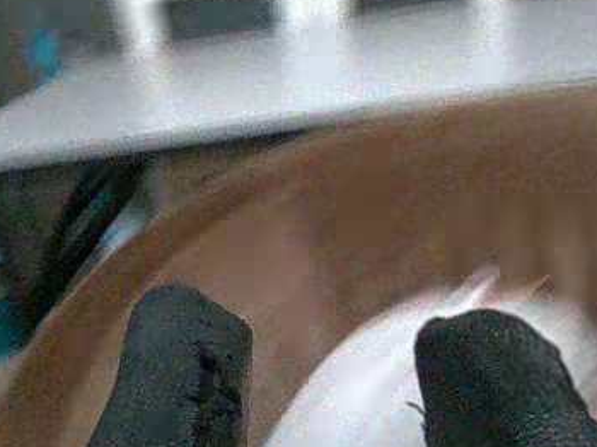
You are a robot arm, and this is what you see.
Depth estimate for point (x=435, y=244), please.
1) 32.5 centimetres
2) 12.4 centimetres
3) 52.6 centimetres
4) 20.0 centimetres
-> 3
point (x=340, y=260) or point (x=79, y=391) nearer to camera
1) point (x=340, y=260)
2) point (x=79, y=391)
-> 2
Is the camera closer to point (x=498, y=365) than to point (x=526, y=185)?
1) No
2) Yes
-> 2
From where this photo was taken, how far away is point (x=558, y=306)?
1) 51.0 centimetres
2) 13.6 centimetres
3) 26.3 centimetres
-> 1
